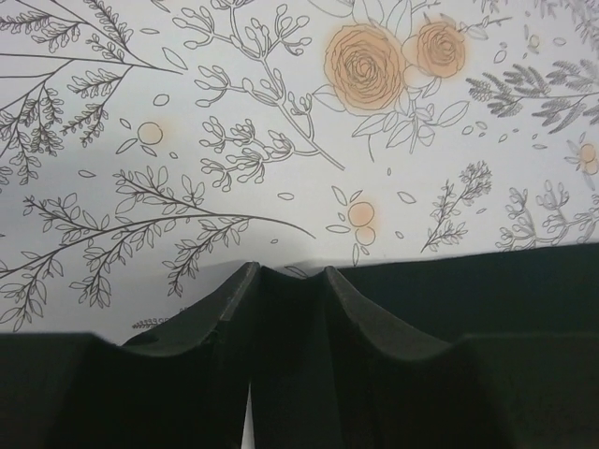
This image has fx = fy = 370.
depth from camera for point (160, 227)
I need it in centimeters. 14.3 cm
Which has the lower depth value, point (109, 287) or point (359, 86)? Point (109, 287)
Looking at this photo, what's the depth of point (304, 350), in centimeters? 15.5 cm
how far is it point (444, 311) to point (554, 104)
I need it in centimeters. 12.5 cm
what's the real distance point (359, 86) to point (396, 108)
I need it in centimeters. 2.0 cm
From where this photo was taken, how far away is point (554, 104), in centimeters? 19.0 cm
Could you estimate how far point (444, 311) is from the camera, in centimeters? 17.2 cm
